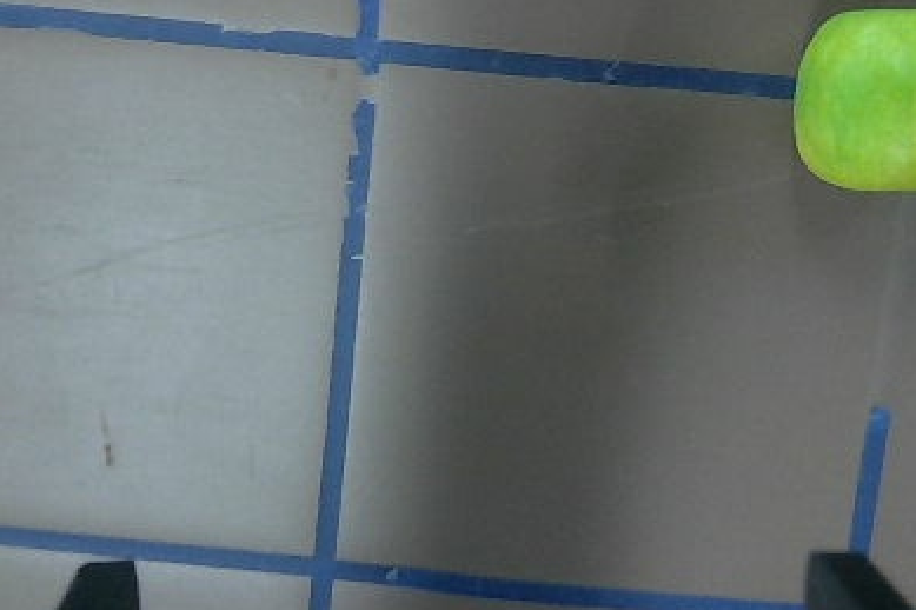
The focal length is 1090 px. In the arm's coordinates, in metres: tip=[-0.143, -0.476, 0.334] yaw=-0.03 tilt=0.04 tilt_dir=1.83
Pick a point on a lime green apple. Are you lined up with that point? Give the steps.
Lime green apple: at (910, 95)
Spot straight below the gripper: (423, 264)
Error right in the image ~ 0.176 m
Error up in the image ~ 0.070 m
Image right, in the arm's axes = (cos(yaw), sin(yaw)) = (cos(-0.03), sin(-0.03)) = (1.000, -0.030)
Image up, in the arm's axes = (-sin(yaw), cos(yaw)) = (0.030, 1.000)
Move = error right * image right + error up * image up = 0.176 * (1.000, -0.030) + 0.070 * (0.030, 1.000) = (0.178, 0.065) m
Goal = tip + move = (-0.143, -0.476) + (0.178, 0.065) = (0.035, -0.411) m
Distance to move = sqrt(0.178**2 + 0.065**2) = 0.189 m
Lined up (within 0.02 m)? 0.189 >= 0.02, so no
